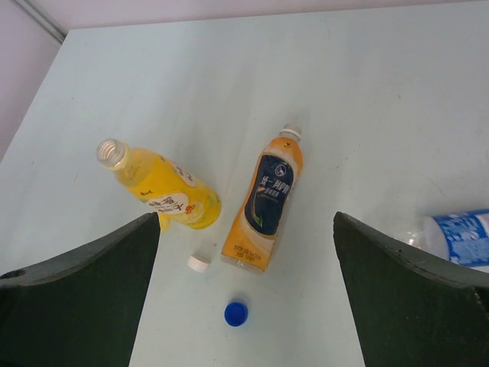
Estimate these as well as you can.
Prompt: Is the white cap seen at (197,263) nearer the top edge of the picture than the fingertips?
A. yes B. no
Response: B.

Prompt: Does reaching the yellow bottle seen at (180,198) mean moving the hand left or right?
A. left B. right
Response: A.

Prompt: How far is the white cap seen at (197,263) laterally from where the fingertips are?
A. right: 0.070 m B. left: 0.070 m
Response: B.

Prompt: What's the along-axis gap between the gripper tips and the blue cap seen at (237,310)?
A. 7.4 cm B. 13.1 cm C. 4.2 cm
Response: C.

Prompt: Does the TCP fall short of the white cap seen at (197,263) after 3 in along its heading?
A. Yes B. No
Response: A.

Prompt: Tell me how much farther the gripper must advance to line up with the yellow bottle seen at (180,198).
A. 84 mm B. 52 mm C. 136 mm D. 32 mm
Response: C.

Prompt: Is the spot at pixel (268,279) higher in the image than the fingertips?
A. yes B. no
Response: B.

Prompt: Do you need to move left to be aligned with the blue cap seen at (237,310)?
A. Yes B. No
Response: A.

